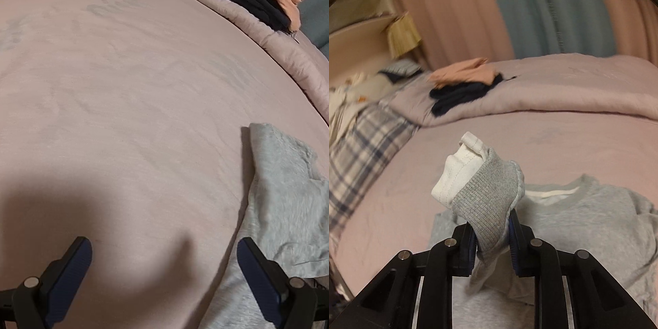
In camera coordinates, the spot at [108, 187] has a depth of 149 mm.
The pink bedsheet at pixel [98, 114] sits 172 mm from the camera.
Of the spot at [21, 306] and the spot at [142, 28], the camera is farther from the spot at [142, 28].
